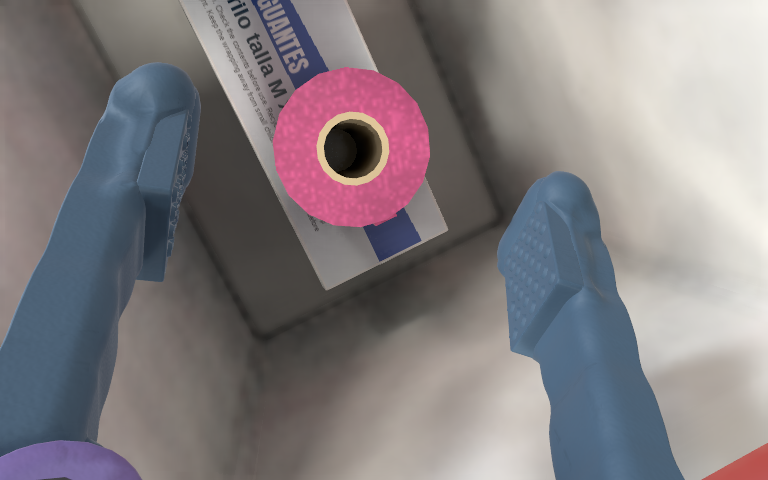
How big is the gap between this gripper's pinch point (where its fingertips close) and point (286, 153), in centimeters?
5.7

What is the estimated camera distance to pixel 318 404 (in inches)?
10.40

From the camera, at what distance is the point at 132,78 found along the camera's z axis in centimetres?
11.1

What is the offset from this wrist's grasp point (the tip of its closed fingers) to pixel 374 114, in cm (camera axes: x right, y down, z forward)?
(0.2, -2.6, 5.1)

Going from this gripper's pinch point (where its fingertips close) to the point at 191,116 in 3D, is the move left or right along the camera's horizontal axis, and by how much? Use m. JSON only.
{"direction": "left", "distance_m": 0.034}

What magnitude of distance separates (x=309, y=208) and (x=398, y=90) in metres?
0.048

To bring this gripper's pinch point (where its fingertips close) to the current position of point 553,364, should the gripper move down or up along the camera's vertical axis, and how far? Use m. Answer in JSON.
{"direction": "down", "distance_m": 0.039}

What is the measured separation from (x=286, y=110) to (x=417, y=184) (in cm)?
4.9

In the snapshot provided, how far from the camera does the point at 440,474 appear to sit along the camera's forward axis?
7.12 inches

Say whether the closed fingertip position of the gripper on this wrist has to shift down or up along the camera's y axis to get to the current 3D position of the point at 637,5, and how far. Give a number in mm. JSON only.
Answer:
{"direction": "up", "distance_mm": 60}

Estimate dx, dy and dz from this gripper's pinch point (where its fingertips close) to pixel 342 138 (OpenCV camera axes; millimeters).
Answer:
(-14, -31, 124)

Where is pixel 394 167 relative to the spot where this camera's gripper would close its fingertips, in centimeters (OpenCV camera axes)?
(0.8, -0.9, 5.5)

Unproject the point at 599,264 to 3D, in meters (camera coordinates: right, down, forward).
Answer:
(0.045, 0.005, 0.118)

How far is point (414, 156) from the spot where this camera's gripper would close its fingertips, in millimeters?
59

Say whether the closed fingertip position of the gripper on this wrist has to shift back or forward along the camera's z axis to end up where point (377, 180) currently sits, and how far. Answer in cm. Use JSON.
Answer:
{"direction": "forward", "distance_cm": 5.4}

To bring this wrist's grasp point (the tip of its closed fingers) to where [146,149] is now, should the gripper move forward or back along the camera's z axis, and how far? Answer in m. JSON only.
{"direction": "back", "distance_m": 0.036}

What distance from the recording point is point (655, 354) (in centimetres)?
19.0

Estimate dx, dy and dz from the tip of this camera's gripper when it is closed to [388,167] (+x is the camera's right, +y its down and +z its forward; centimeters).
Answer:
(0.6, -0.9, 5.4)

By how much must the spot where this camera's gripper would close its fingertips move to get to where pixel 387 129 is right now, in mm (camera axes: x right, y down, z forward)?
(6, -21, 52)

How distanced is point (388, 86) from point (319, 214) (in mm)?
48
